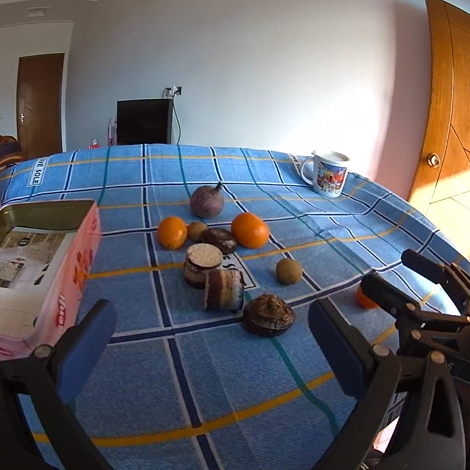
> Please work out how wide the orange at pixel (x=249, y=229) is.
4.6 centimeters
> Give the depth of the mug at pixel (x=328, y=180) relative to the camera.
48.6 centimeters
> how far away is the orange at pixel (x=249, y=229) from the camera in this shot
26.3 centimeters
